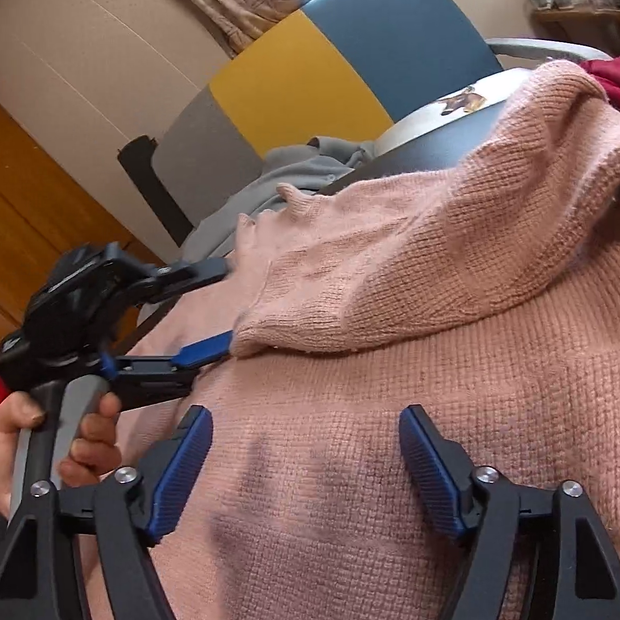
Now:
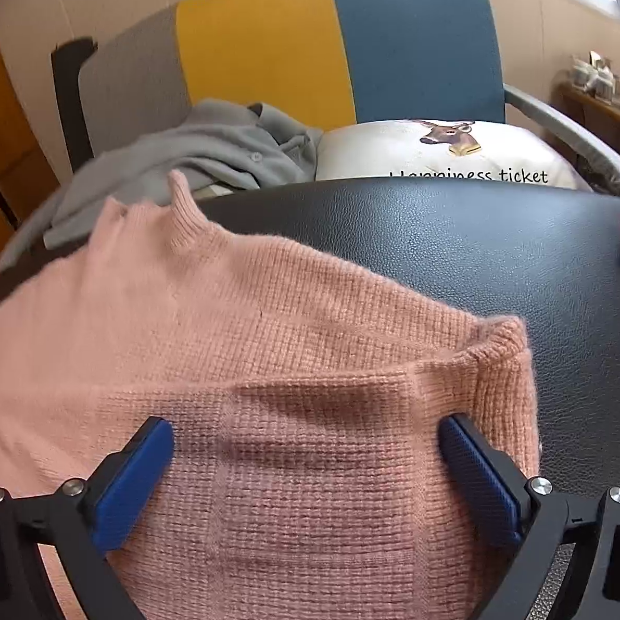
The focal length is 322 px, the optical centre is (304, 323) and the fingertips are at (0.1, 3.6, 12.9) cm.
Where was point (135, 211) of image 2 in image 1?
[261, 217]
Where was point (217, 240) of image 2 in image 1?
[323, 201]
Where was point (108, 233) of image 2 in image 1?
[247, 233]
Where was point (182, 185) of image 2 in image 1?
[289, 186]
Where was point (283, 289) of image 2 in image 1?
[366, 200]
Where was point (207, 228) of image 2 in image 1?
[314, 198]
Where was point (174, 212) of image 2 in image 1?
[290, 200]
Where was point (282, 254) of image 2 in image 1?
[361, 186]
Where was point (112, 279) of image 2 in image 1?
[261, 250]
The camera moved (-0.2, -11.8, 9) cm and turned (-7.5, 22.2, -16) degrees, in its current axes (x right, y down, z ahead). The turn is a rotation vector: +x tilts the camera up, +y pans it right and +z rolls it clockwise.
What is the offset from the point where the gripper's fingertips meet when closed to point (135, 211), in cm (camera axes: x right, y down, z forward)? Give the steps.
Same point in image 1: (261, 217)
Lens distortion: too large to triangulate
Estimated depth ≈ 24.5 cm
Right of the camera ≈ -15.0 cm
Down from the camera ≈ -9.9 cm
From the fingertips = (right, down, depth) - fingertips = (-15.0, -9.9, 24.5) - (0.1, 3.6, 12.9) = (-15.1, -13.5, 11.6) cm
Would closing now pinch that exact spot? no
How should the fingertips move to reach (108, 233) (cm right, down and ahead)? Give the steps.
Same point in image 1: (247, 233)
Lens distortion: too large to triangulate
Estimated depth ≈ 23.1 cm
Right of the camera ≈ -16.8 cm
Down from the camera ≈ -7.7 cm
From the fingertips = (right, down, depth) - fingertips = (-16.8, -7.7, 23.1) - (0.1, 3.6, 12.9) = (-16.9, -11.3, 10.2) cm
Would closing now pinch that exact spot? no
